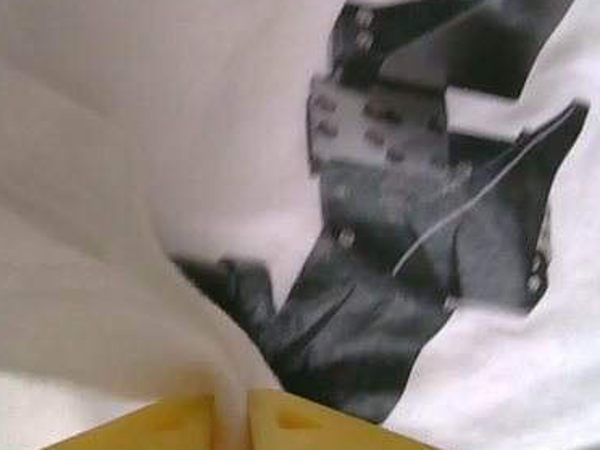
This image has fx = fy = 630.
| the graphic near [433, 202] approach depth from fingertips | 5.1 cm |
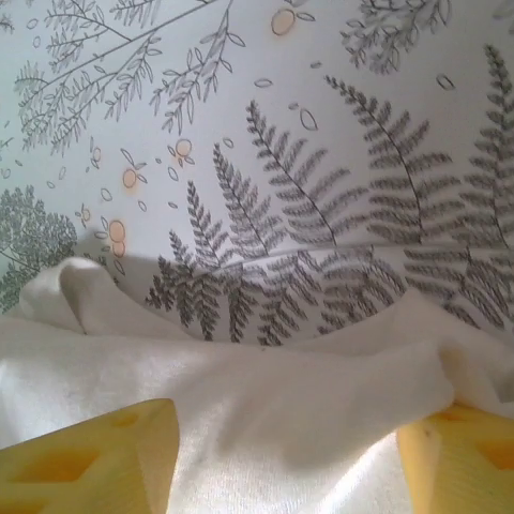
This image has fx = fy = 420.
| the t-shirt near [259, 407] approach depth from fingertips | 1.8 cm |
